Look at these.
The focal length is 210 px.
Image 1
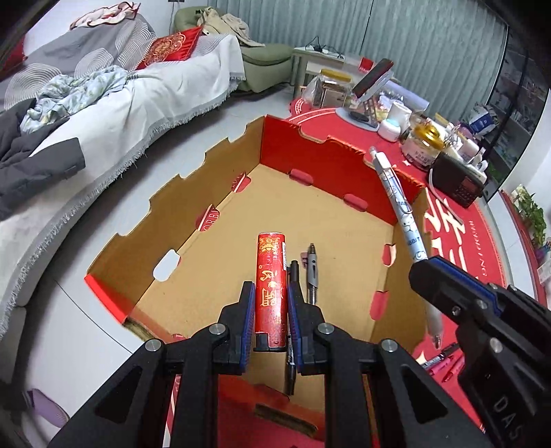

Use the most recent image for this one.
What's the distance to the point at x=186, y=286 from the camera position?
20.8 cm.
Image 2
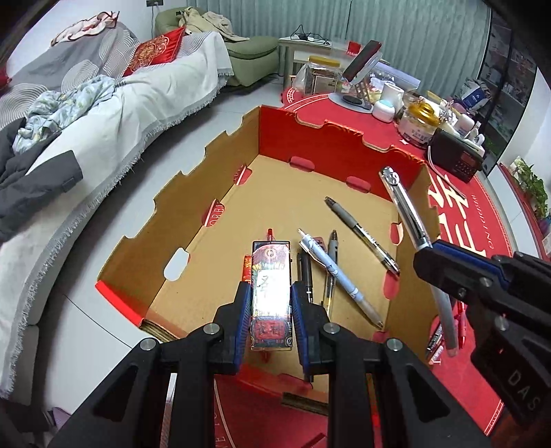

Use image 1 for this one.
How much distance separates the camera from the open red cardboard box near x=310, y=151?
27.6 cm.
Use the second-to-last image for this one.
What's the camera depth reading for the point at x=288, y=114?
146.1 cm.
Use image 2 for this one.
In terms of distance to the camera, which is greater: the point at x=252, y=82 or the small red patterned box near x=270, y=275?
The point at x=252, y=82.
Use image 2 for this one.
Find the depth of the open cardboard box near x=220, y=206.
26.6 cm.
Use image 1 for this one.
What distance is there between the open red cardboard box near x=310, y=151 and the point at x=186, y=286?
23.4 cm.
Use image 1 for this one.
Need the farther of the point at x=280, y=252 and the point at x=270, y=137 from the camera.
The point at x=270, y=137.
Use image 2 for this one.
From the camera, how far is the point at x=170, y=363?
6.2 cm.
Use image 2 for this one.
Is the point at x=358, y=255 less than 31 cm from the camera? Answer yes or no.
Yes.
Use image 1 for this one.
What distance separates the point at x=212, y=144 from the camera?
109.6 cm.
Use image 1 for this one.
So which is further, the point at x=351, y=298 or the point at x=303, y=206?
The point at x=303, y=206.
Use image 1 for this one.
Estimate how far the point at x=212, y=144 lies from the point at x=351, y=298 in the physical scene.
113.5 cm.
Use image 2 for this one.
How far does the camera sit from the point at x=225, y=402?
14.8 cm.
